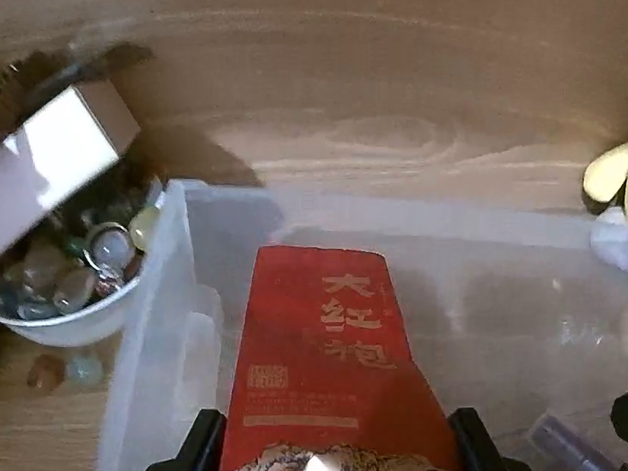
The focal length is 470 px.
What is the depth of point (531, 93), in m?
0.252
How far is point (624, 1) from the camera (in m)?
0.206
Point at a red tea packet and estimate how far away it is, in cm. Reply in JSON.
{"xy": [341, 446], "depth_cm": 9.6}
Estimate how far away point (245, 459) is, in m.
0.091
